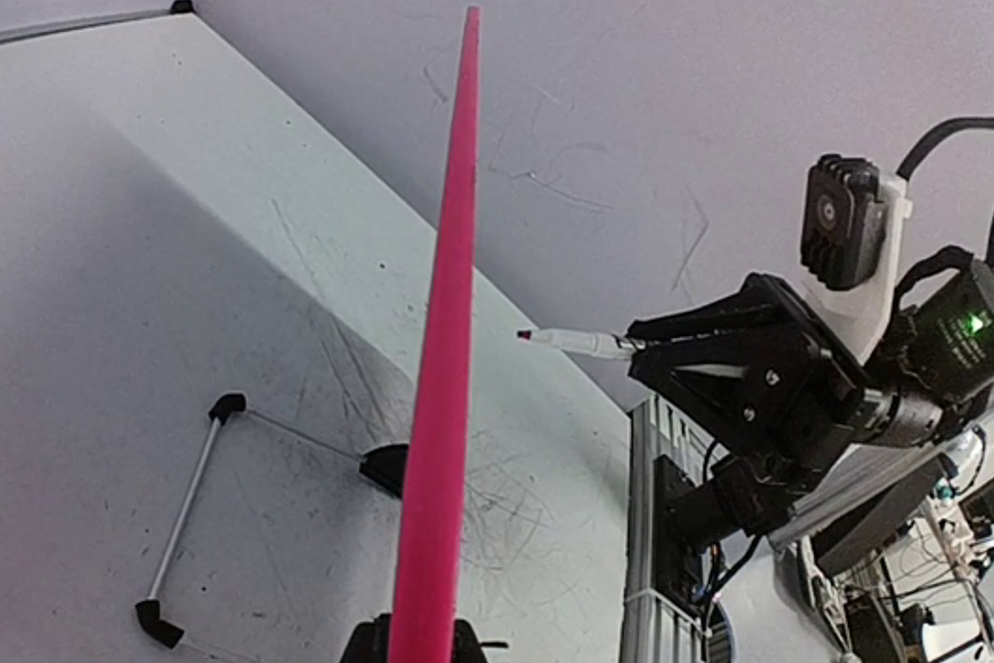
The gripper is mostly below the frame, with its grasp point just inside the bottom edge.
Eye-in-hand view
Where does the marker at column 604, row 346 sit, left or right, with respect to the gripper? Right
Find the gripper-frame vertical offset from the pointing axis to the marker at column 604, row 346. 1.5 inches down
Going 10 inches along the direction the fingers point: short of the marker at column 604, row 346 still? No
